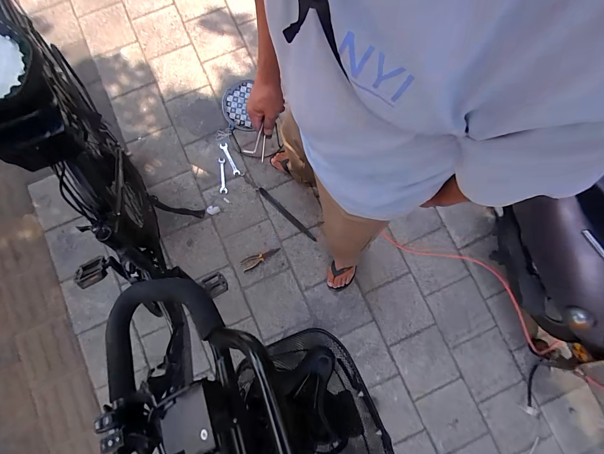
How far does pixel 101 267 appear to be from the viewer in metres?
0.88

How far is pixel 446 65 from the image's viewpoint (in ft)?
0.58

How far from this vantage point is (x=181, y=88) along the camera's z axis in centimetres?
142.3

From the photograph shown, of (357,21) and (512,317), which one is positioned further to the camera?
(512,317)

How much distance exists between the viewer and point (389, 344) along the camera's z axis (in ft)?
4.45

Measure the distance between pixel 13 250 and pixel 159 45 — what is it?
120.2 centimetres

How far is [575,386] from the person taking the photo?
1.37m

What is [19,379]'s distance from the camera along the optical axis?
1241mm

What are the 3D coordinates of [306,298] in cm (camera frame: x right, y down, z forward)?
(1.5, 32.0, 136.1)

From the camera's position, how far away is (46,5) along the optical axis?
139.1 centimetres

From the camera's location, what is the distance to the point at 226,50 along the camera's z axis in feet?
4.69

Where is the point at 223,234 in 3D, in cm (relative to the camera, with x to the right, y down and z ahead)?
(-37.8, 3.0, 138.0)

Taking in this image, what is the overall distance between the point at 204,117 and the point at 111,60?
1.816 feet

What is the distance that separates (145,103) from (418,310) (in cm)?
164.5

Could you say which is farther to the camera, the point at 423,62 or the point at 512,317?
the point at 512,317

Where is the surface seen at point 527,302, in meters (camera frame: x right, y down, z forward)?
(0.846, 0.281, 1.169)

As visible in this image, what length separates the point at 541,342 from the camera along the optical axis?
1.38m

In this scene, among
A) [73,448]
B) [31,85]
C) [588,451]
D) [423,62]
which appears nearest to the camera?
[423,62]

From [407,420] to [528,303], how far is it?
701mm

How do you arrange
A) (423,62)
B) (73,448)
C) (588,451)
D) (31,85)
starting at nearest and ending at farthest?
(423,62) → (31,85) → (73,448) → (588,451)

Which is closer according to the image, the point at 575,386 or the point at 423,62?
the point at 423,62

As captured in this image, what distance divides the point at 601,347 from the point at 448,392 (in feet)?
1.94

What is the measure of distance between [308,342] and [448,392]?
1.06m
